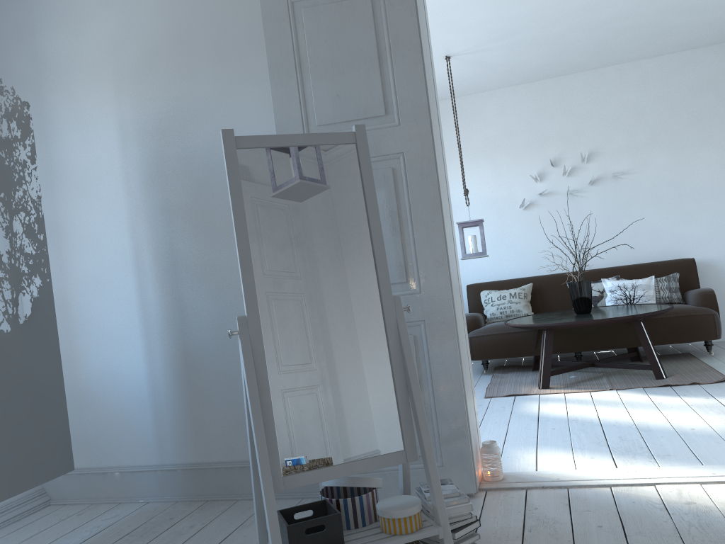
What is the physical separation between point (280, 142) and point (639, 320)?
11.8 feet

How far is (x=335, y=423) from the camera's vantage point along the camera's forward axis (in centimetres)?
198

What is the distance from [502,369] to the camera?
5.81 m

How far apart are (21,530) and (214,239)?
5.40 feet

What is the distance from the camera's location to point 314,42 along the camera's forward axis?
271 centimetres

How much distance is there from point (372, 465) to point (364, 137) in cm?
109

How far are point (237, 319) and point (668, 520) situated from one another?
164 centimetres

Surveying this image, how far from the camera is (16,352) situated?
2.66 m

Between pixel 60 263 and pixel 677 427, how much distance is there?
133 inches

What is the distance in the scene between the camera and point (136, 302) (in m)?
3.18

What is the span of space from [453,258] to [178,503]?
1.78m

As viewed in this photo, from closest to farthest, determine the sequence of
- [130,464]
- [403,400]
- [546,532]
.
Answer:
[403,400], [546,532], [130,464]

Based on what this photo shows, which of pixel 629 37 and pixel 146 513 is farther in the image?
pixel 629 37

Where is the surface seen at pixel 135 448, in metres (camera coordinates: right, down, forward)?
(-1.16, 0.84, 3.21)

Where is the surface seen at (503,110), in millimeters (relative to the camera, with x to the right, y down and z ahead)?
(1458, -1791, 6513)

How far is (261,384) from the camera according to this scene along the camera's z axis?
6.30 ft

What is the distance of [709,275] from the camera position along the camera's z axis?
19.8 feet

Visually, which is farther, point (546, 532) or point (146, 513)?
point (146, 513)

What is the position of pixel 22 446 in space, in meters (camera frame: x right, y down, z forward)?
(-1.43, 0.68, 2.63)

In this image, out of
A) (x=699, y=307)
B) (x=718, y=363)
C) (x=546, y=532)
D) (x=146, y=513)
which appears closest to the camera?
(x=546, y=532)

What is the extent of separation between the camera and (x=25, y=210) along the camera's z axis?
9.19 feet

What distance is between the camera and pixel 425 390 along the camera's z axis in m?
2.67

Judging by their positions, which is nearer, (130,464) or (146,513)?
(146,513)
